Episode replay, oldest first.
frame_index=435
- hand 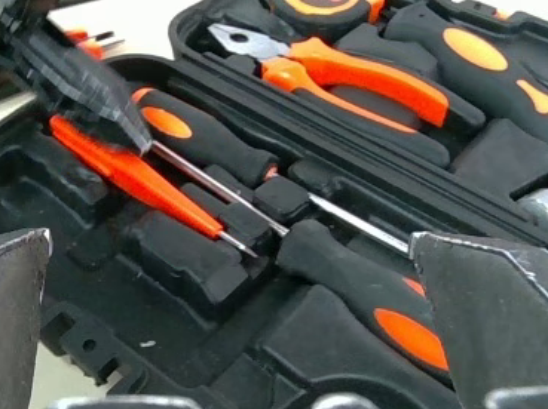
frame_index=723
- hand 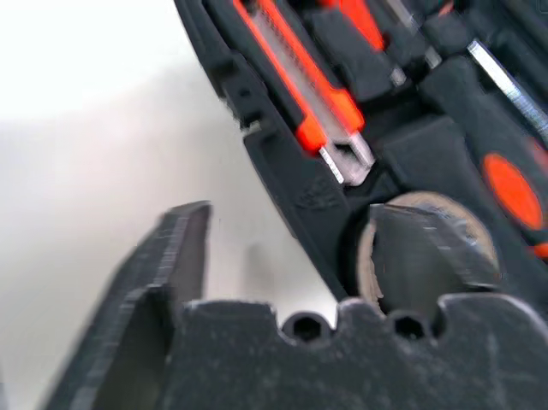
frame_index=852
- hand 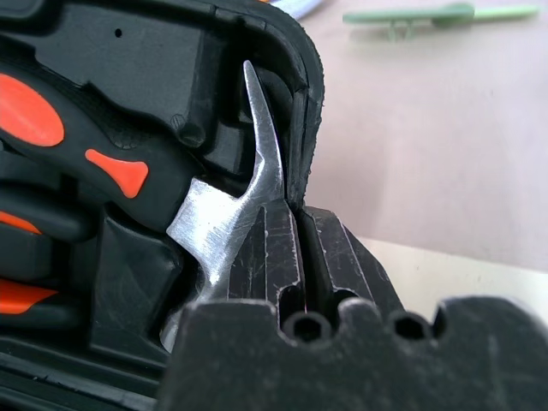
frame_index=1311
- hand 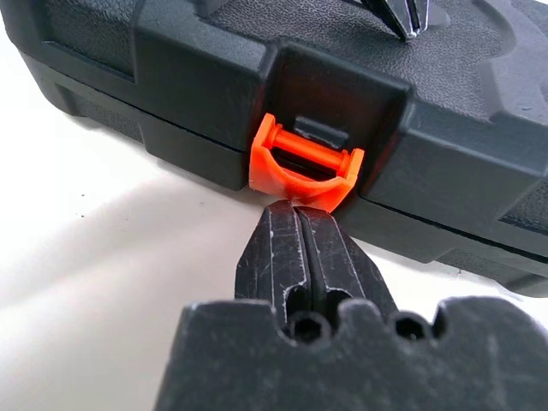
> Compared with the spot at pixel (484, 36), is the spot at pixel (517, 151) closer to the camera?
yes
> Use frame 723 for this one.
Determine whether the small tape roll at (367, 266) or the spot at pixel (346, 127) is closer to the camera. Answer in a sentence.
Of the small tape roll at (367, 266) and the spot at pixel (346, 127), the lower depth value goes to the small tape roll at (367, 266).
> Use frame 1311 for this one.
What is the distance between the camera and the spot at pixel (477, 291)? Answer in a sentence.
In camera coordinates, the spot at pixel (477, 291) has a depth of 12.7 centimeters.
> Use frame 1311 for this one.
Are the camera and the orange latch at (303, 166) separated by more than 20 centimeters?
no
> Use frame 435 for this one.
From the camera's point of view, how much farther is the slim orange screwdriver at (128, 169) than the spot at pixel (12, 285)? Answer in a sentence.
Behind the spot at pixel (12, 285), at a greater camera distance, sits the slim orange screwdriver at (128, 169), by 16.8 centimeters.
